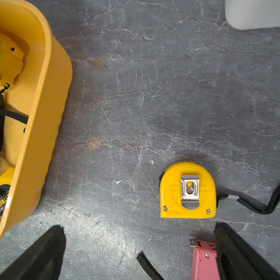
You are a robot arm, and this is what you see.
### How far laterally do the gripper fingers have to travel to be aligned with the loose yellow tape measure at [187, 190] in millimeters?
Right by 50 millimetres

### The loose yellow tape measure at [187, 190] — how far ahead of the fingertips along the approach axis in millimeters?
78 millimetres

